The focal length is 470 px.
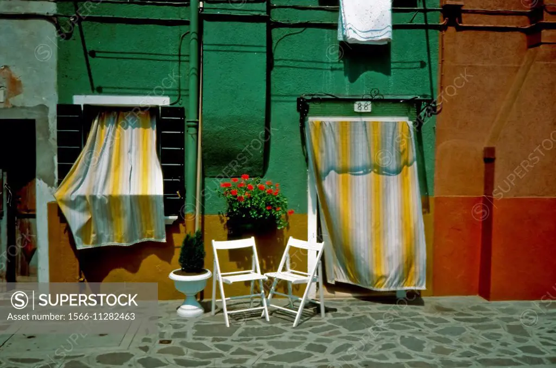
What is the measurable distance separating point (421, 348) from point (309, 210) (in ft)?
7.83

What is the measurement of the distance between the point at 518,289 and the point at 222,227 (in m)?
4.24

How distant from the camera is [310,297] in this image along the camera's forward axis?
657cm

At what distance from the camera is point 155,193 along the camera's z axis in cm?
627

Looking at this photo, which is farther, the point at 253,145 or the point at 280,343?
the point at 253,145

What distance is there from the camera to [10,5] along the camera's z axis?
6.15 meters

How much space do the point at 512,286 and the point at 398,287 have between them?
1.64 metres

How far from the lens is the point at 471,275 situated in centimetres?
680

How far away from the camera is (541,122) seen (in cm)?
658

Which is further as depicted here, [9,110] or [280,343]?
[9,110]

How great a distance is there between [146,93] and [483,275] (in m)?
5.39

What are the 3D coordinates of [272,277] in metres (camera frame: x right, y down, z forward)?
(-0.07, 1.19, 5.95)

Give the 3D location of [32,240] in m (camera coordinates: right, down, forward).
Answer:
(-3.57, 0.82, 6.82)

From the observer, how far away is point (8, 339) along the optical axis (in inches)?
203

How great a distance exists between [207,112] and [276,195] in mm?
1459

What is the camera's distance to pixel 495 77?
265 inches

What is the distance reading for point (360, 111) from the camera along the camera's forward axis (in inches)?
259

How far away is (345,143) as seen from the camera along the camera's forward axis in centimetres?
645

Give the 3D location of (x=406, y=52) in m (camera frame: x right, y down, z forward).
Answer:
(1.84, -1.88, 6.68)

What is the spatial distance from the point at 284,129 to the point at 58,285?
3.74 meters
